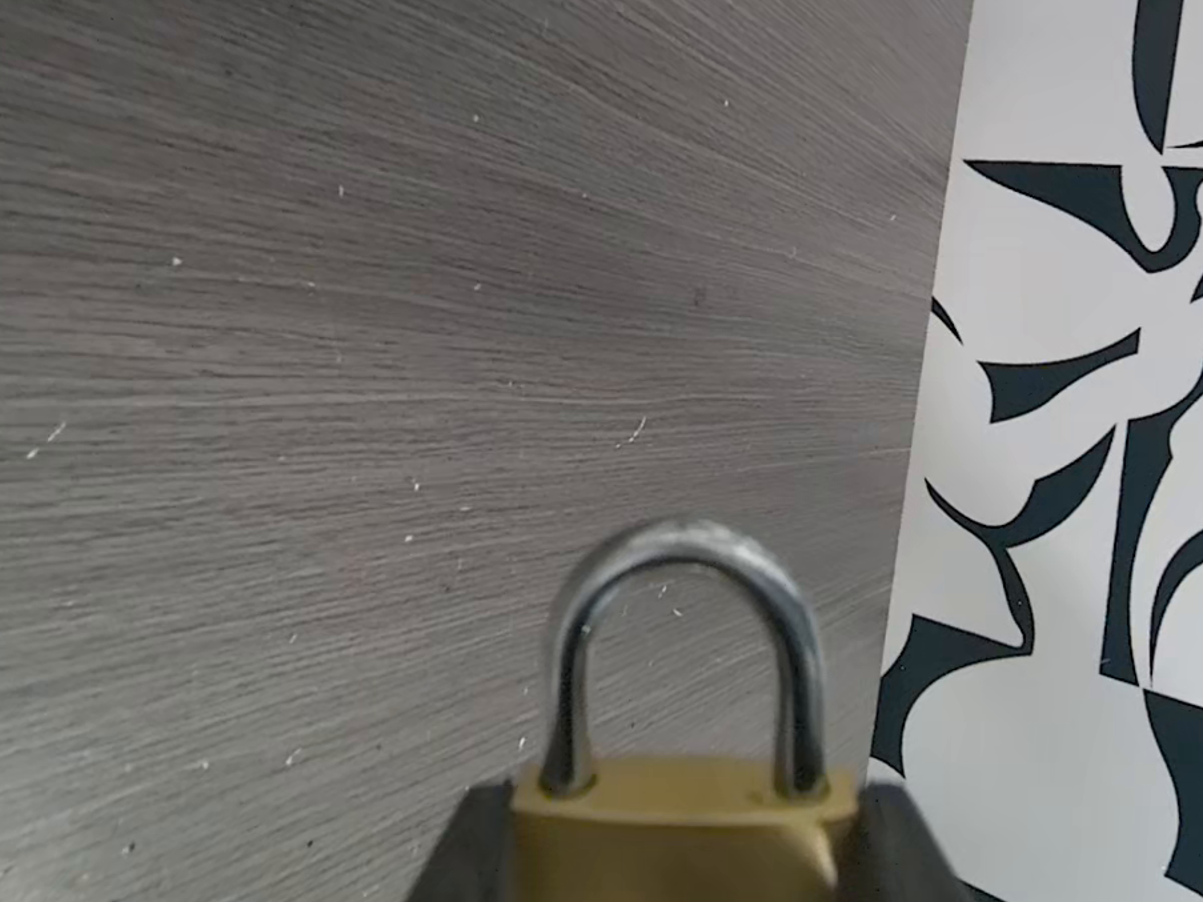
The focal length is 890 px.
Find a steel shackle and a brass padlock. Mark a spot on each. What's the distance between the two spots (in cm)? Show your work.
Steel shackle: at (702, 544), depth ~ 8.6 cm
Brass padlock: at (676, 860), depth ~ 8.0 cm
Offset across the image ~ 2.5 cm
Depth offset = 8.6 - 8.0 = 0.6 cm
Straight-line distance = sqrt(offset across the image**2 + depth offset**2) = sqrt(2.5**2 + 0.6**2) = 2.6 cm
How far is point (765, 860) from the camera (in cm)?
8.0
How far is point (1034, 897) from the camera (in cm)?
62.1
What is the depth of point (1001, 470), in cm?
65.4
